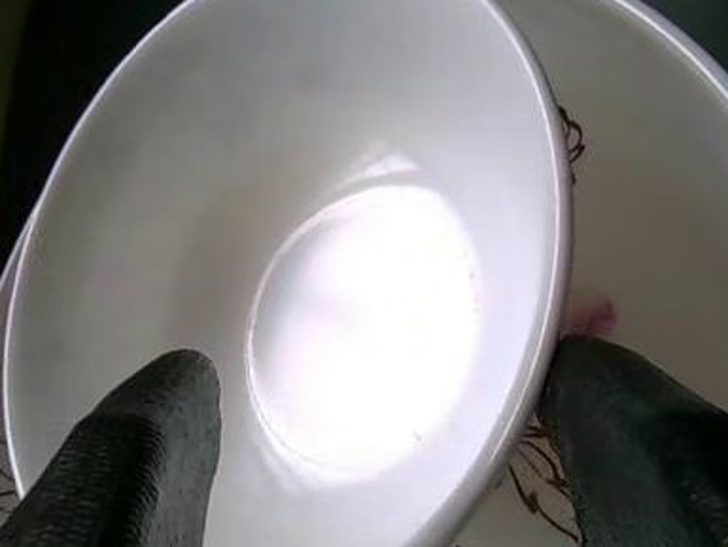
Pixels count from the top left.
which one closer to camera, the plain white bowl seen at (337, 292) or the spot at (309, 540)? The spot at (309, 540)
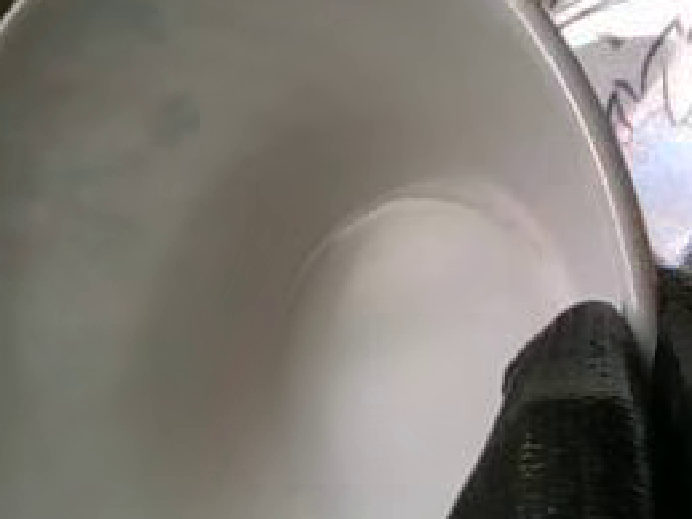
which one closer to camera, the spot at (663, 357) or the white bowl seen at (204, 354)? The spot at (663, 357)
